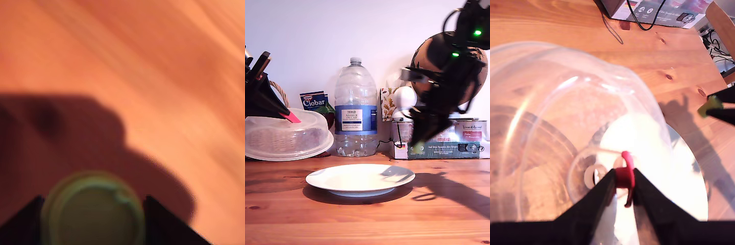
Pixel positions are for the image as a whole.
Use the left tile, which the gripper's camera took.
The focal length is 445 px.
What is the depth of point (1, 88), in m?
0.207
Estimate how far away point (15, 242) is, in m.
0.100
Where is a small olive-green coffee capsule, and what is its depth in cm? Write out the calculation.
Location: (92, 227)
Edge pixels: (41, 231), (144, 231)
Apparent size = 144 - 41 = 103 px
Physical size ≈ 2.7 cm
Distance from the camera = focal length · physical size / apparent size = 445 · 2.7 / 103 = 11.7 cm
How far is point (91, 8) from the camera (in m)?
0.220
